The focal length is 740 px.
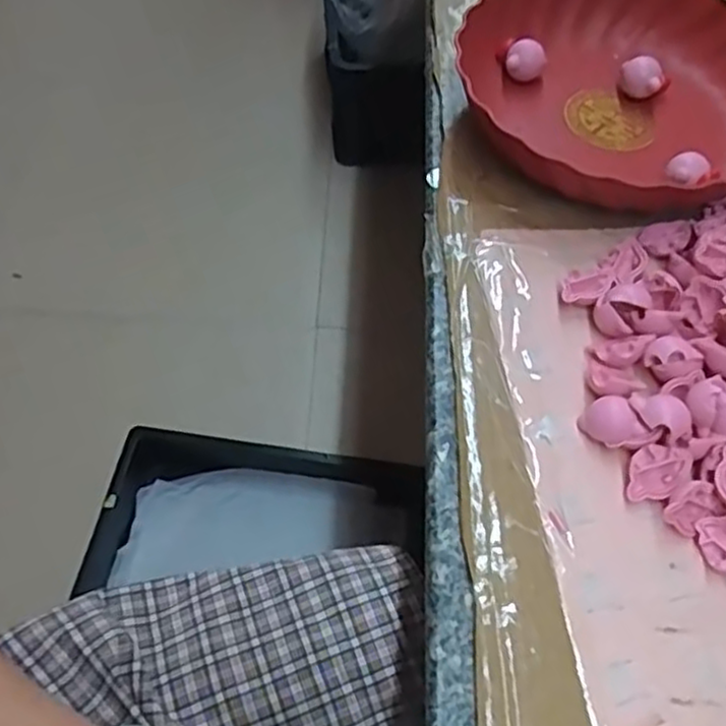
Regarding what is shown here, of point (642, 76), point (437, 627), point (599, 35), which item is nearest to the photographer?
point (437, 627)

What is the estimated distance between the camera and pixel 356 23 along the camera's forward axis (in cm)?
155.1

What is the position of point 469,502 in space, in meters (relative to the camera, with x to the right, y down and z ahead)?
(0.057, 0.075, 0.392)

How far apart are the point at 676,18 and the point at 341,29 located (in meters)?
1.08

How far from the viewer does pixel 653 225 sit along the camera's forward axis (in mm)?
496

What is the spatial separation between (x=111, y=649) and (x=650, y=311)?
0.37 meters

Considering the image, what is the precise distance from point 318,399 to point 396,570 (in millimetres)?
1032

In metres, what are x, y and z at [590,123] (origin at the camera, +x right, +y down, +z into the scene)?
(0.173, -0.182, 0.560)

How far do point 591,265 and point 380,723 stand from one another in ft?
1.02

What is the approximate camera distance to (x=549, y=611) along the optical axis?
1.170ft

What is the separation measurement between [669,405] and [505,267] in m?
0.14

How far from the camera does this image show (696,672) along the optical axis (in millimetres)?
342

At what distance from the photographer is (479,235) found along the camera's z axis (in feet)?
1.61

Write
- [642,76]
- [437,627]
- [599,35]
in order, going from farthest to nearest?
[599,35] → [642,76] → [437,627]

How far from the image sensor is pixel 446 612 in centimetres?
36.0

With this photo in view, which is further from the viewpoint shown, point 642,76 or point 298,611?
point 642,76

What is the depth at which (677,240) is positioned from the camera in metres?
0.48

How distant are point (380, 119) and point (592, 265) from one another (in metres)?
1.18

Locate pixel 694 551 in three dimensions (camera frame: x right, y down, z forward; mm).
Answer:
(174, 99, 375)

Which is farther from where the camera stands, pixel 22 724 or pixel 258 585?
pixel 258 585

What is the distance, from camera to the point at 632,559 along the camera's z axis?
1.219ft

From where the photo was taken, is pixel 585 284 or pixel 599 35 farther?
pixel 599 35

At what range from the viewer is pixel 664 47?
60.0cm
